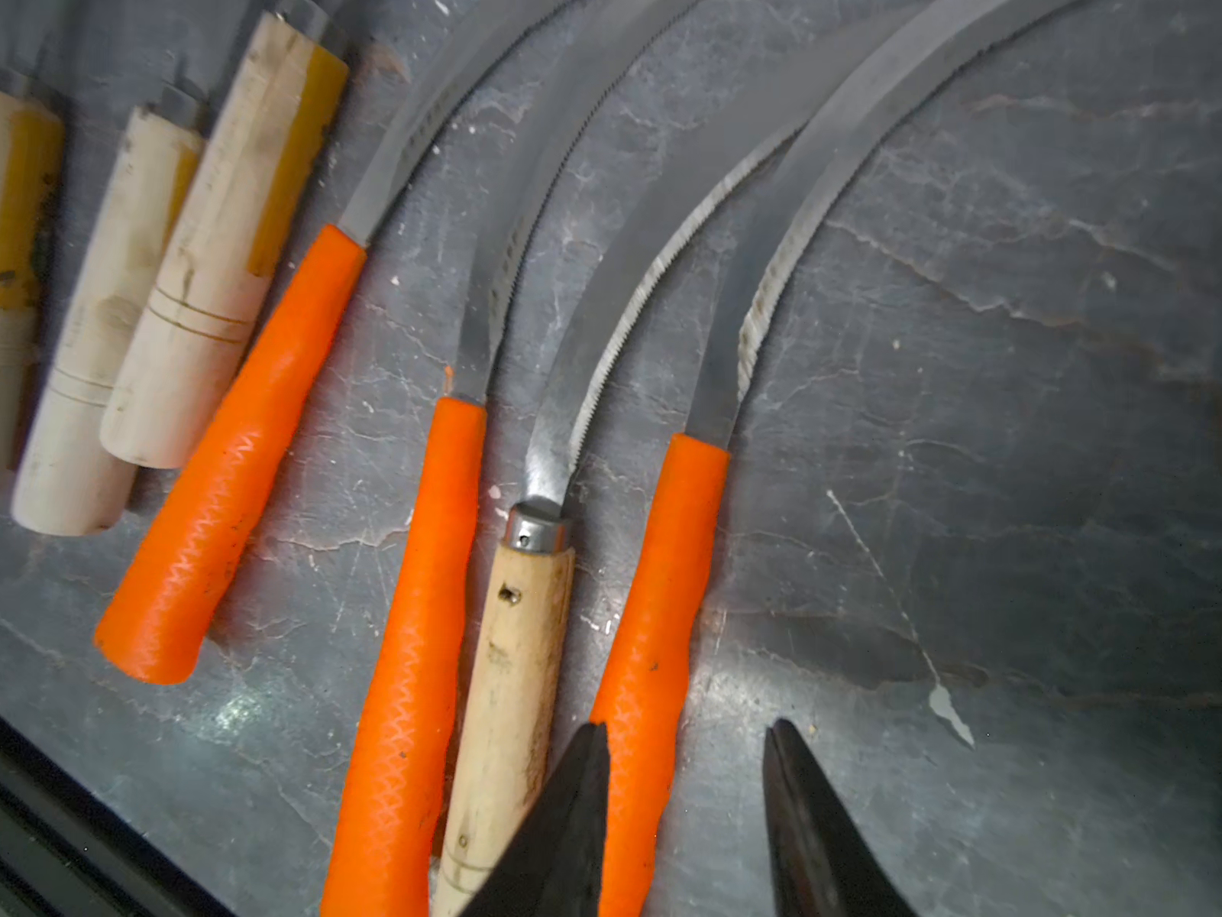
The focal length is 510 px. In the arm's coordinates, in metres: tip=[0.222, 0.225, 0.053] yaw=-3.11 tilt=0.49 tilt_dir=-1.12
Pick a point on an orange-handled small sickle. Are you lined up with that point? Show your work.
Orange-handled small sickle: pixel (646, 676)
Spot straight below the gripper: (725, 655)
Gap right in the picture: about -0.018 m
Gap up in the picture: about -0.001 m
Picture right, in the arm's axes = (cos(yaw), sin(yaw)) = (cos(-3.11), sin(-3.11)) = (-1.000, -0.032)
Picture up, in the arm's axes = (-sin(yaw), cos(yaw)) = (0.032, -1.000)
Move = gap right * picture right + gap up * picture up = -0.018 * (-1.000, -0.032) + (-0.001) * (0.032, -1.000) = (0.018, 0.002) m
New position = tip + move = (0.222, 0.225) + (0.018, 0.002) = (0.240, 0.227) m
Length of the move = sqrt(0.018^2 + 0.002^2) = 0.018 m
Lined up (within 0.02 m)? 0.018 < 0.02, so yes
